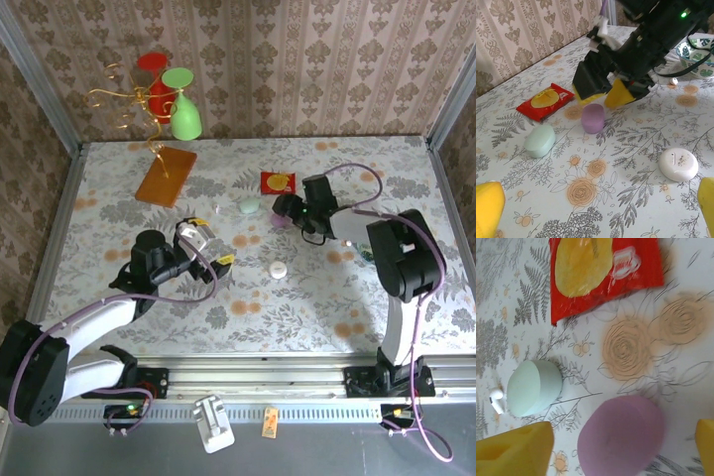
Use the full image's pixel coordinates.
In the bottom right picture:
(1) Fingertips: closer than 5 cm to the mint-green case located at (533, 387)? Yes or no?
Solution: no
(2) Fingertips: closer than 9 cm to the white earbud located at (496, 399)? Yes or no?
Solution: no
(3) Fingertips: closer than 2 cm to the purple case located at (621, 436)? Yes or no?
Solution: yes
